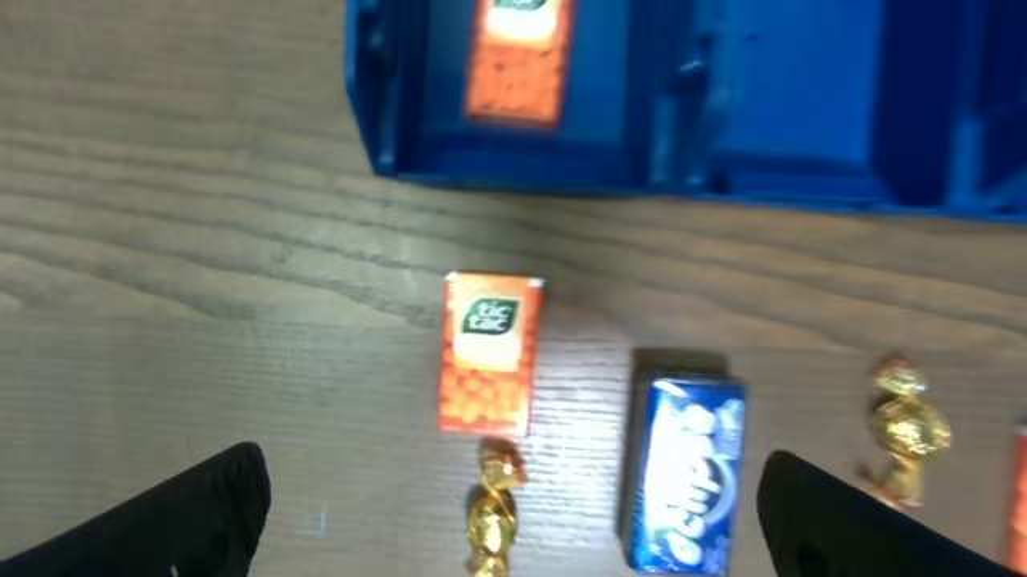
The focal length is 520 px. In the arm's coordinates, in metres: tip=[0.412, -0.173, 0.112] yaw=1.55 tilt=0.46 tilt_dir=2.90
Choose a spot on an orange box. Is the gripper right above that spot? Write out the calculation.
Orange box: at (493, 302)
Spot straight below the gripper: (491, 375)
Gap right in the picture ≈ 0.000 m
Gap up in the picture ≈ 0.029 m
Picture right, in the arm's axes = (cos(yaw), sin(yaw)) = (cos(1.55), sin(1.55)) = (0.021, 1.000)
Picture up, in the arm's axes = (-sin(yaw), cos(yaw)) = (-1.000, 0.021)
Move = gap right × picture right + gap up × picture up = 0.000 × (0.021, 1.000) + 0.029 × (-1.000, 0.021) = (-0.029, 0.001) m
New position = tip + move = (0.412, -0.173) + (-0.029, 0.001) = (0.383, -0.172) m
Distance to move = √((-0.029)² + 0.001²) = 0.029 m
Lined up (within 0.02 m)? 0.029 ≥ 0.02, so no
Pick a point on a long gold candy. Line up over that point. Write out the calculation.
Long gold candy: at (493, 512)
Spot straight below the gripper: (491, 375)
Gap right in the picture ≈ 0.002 m
Gap up in the picture ≈ -0.057 m
Picture right, in the arm's axes = (cos(yaw), sin(yaw)) = (cos(1.55), sin(1.55)) = (0.021, 1.000)
Picture up, in the arm's axes = (-sin(yaw), cos(yaw)) = (-1.000, 0.021)
Move = gap right × picture right + gap up × picture up = 0.002 × (0.021, 1.000) + (-0.057) × (-1.000, 0.021) = (0.057, 0.001) m
New position = tip + move = (0.412, -0.173) + (0.057, 0.001) = (0.469, -0.172) m
Distance to move = √(0.057² + 0.001²) = 0.057 m
Lined up already (within 0.02 m)? 0.057 ≥ 0.02, so no
